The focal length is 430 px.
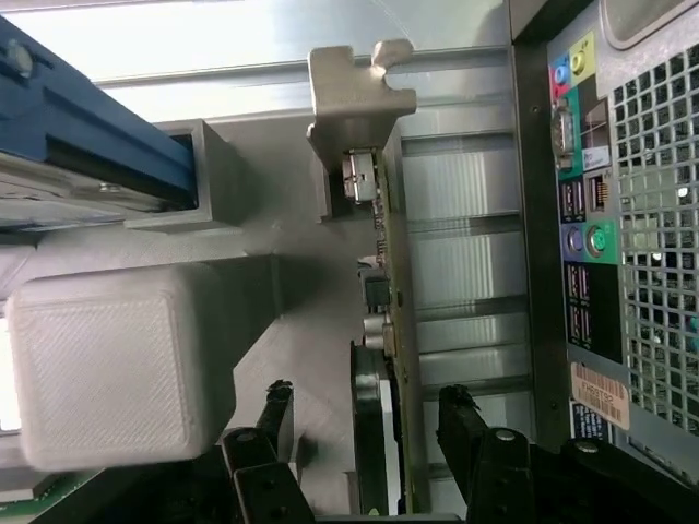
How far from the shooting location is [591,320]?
0.174m

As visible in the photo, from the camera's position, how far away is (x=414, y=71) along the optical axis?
0.665ft

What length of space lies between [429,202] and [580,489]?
14.2 centimetres

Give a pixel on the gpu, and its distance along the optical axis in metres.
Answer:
(394,317), 0.125 metres

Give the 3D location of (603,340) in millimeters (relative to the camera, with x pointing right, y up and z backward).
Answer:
(100, -29, -167)

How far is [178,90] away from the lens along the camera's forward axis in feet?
0.658

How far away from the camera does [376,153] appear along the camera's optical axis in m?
0.119

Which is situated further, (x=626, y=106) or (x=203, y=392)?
(x=626, y=106)

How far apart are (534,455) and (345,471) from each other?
0.128 m

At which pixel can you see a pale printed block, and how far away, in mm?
[119, 367], 59 mm

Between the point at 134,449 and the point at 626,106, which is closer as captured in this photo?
the point at 134,449

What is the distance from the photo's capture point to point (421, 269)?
207 millimetres

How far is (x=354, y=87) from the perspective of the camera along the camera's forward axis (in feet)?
0.256

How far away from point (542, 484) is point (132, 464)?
79 mm

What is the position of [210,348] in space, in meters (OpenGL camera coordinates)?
(-0.021, -0.013, -0.066)

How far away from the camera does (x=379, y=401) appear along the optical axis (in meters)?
0.128

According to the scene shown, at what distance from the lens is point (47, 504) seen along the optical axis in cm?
17.9

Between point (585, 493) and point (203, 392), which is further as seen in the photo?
point (585, 493)

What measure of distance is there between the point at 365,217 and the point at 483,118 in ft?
0.244
